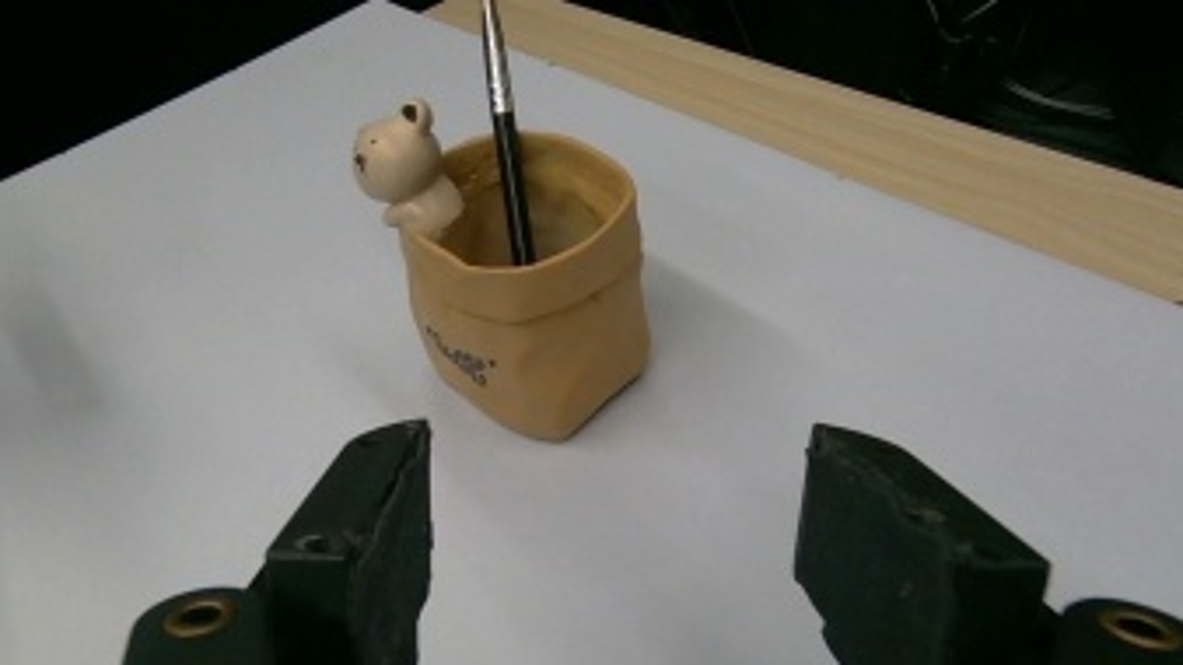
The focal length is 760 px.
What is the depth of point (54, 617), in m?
0.257
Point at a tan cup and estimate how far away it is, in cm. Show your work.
Position in the image: (533, 334)
Opposite edges: (411, 298), (638, 277)
Span in the image = sqrt((638 - 411)^2 + (298 - 277)^2) = 228 px
Actual span ≈ 7.5 cm
Distance from the camera = focal length * actual span / span in the image = 760 * 7.5 / 228 = 25.0 cm
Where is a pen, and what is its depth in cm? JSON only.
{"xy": [519, 215], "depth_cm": 25.4}
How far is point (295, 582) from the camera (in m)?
0.069
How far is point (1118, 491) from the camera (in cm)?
22.0
